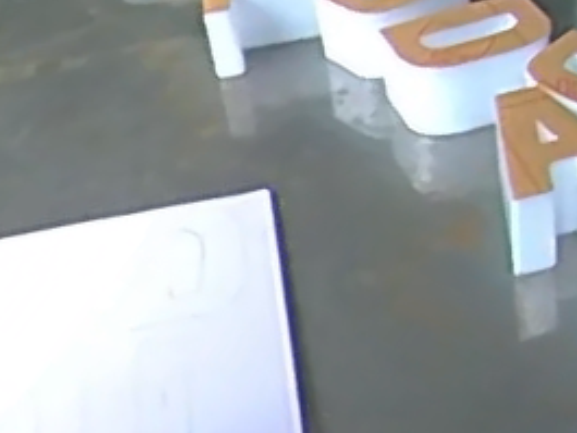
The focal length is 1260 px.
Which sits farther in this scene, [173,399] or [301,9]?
[301,9]

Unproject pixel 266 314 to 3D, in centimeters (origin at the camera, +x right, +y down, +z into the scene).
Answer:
(-0.9, 4.3, 55.7)

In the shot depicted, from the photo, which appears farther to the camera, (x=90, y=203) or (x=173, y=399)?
(x=90, y=203)

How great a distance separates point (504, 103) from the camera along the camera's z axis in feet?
1.93

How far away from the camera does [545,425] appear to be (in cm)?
49.0

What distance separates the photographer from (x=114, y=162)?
671 mm

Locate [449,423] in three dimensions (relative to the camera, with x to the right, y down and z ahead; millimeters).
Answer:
(64, 82, 496)

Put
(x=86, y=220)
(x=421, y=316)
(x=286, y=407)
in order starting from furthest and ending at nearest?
1. (x=86, y=220)
2. (x=421, y=316)
3. (x=286, y=407)

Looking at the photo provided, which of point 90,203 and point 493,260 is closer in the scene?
point 493,260

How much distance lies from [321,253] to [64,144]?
6.90 inches

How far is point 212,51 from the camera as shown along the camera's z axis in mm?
721

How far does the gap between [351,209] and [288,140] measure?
0.312 ft

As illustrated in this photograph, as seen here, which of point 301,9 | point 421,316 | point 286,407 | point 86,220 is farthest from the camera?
point 301,9

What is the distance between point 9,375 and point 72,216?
0.12 meters

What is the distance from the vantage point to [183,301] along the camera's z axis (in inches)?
22.67

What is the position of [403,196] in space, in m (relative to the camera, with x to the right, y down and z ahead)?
(0.060, -0.010, 0.648)

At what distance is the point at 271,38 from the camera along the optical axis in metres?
0.74

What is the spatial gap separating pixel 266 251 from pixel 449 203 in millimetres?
104

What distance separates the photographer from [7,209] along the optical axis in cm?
65.1

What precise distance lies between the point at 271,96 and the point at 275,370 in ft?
0.83

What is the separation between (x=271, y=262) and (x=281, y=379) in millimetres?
82

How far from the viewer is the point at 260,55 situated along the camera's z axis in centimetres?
74.3

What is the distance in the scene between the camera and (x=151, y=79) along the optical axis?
2.438 ft
